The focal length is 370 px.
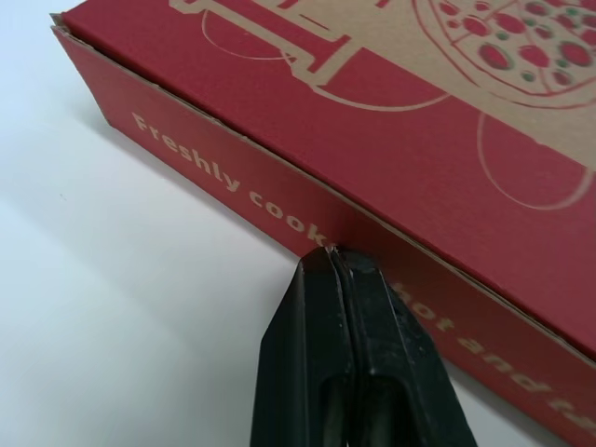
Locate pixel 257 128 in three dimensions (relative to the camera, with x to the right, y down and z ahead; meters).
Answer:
(-0.010, -0.023, 0.089)

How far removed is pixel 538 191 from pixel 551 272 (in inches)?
0.83

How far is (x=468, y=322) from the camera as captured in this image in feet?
0.290

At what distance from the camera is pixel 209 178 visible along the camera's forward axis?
117mm

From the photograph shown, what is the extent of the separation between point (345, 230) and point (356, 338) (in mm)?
36

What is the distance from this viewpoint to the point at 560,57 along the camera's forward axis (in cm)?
11.5

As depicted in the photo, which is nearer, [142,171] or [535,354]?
[535,354]

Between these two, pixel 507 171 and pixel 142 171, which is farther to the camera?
pixel 142 171

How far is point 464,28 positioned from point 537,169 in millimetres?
56

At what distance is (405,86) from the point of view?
101mm

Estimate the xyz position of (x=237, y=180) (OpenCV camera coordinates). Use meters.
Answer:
(-0.018, -0.012, 0.108)

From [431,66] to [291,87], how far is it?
43mm

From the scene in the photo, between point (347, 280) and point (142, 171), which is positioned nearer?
point (347, 280)

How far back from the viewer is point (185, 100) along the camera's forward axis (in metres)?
0.095

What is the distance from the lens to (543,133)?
9.8 centimetres

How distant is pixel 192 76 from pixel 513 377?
113 mm

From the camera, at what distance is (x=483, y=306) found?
80mm

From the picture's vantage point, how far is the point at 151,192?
0.130 m

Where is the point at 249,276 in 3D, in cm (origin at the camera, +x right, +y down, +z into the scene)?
(-1.6, 1.8, 12.0)

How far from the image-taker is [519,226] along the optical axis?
0.269ft
